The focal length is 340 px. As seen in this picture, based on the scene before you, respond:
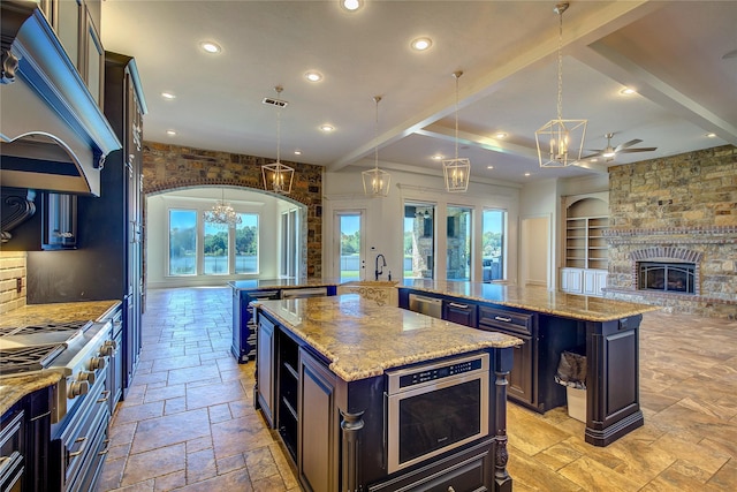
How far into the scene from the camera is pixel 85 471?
156 centimetres

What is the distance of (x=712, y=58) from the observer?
3039mm

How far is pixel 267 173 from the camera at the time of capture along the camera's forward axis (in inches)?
258

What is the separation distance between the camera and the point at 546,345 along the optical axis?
2766 millimetres

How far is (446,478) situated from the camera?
5.04 ft

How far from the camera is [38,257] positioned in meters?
2.48

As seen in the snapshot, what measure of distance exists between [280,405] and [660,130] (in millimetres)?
6436

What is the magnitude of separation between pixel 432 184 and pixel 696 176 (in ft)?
16.4

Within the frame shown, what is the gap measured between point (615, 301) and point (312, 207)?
18.3ft

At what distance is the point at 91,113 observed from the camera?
5.62 ft

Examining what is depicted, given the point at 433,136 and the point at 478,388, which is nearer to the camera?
the point at 478,388

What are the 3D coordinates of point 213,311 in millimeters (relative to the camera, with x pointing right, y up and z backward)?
(-3143, -1332, -6805)

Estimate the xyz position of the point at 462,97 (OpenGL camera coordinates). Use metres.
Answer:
(0.99, 1.56, -3.52)

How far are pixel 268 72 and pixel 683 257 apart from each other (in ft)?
26.6

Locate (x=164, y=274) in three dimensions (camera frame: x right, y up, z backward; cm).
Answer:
(-644, -91, -1057)

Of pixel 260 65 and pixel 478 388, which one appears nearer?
pixel 478 388

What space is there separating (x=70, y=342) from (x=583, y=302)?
11.1 feet

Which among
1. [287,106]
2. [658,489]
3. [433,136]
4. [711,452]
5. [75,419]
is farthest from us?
[433,136]

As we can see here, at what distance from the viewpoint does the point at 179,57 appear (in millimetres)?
2984

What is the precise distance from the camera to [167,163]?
19.1 feet

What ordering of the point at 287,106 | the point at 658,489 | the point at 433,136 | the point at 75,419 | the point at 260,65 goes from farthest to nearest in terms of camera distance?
the point at 433,136, the point at 287,106, the point at 260,65, the point at 658,489, the point at 75,419

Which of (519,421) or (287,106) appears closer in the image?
(519,421)

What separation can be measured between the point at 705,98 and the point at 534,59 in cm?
269
